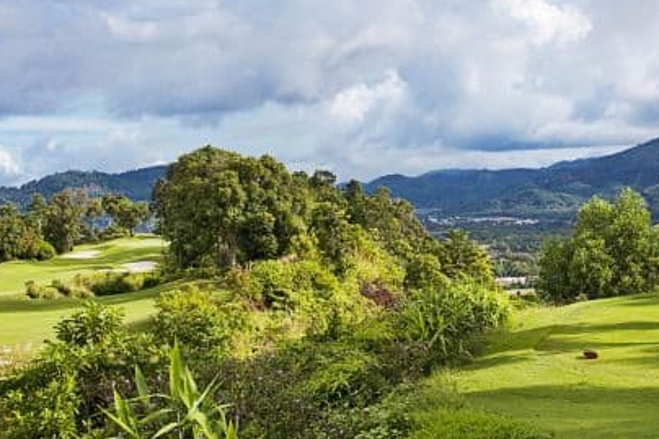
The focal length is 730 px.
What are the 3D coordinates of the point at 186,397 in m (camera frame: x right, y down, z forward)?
(-1.19, 1.48, 6.37)

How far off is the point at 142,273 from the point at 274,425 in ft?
126

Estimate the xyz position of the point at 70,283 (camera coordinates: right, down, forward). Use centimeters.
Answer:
(-1391, 333, 4067)

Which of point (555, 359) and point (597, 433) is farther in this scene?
point (555, 359)

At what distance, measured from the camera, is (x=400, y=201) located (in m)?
67.4

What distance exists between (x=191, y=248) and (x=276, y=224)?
466 cm

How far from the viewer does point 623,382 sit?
9.78 m

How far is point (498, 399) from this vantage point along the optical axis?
31.9ft

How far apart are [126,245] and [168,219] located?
39292 mm

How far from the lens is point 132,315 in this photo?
97.0ft

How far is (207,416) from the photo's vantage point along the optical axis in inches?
266

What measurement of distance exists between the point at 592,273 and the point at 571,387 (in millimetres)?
28335

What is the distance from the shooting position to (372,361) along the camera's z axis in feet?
37.9

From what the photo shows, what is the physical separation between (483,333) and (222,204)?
79.6 feet

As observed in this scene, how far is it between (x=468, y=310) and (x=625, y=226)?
26.7m

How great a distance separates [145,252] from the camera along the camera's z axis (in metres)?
68.8

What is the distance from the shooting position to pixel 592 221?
38.6m

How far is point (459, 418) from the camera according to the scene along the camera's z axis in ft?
28.1

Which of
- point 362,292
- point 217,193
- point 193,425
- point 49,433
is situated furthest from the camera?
point 217,193

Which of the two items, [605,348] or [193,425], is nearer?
[193,425]

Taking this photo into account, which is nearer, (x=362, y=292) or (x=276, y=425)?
(x=276, y=425)

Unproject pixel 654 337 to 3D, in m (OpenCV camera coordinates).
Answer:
(5.92, 2.12, 13.15)

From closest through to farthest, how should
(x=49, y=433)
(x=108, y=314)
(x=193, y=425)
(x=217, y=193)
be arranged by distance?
(x=193, y=425) < (x=49, y=433) < (x=108, y=314) < (x=217, y=193)
